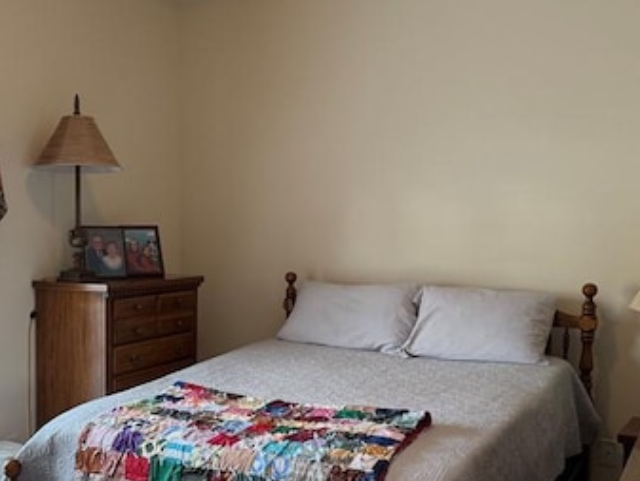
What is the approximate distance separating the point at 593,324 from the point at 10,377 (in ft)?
8.38

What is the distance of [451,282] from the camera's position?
408 centimetres

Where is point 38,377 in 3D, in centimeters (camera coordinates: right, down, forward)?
(-128, 62, 358)

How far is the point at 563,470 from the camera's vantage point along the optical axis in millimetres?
3167

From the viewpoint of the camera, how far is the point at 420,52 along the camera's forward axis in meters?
4.12

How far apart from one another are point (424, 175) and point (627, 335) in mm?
1165

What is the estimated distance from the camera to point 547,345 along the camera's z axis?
3772 millimetres

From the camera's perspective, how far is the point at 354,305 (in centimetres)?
396

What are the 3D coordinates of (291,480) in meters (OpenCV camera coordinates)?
(-0.07, 0.62, 2.10)

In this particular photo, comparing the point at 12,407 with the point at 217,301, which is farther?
the point at 217,301

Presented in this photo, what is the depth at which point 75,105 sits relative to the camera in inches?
149

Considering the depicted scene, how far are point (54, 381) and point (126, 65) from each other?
1674mm

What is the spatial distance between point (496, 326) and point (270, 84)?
5.77 ft

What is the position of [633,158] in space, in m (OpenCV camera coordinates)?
(1.33, -0.34, 3.77)

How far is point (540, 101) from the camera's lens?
392 centimetres

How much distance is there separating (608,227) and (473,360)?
33.7 inches

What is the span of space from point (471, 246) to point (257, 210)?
3.82 feet

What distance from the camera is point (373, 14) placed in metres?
4.20

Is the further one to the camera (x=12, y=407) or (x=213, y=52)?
(x=213, y=52)

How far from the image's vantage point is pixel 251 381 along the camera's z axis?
123 inches

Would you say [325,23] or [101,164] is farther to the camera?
[325,23]
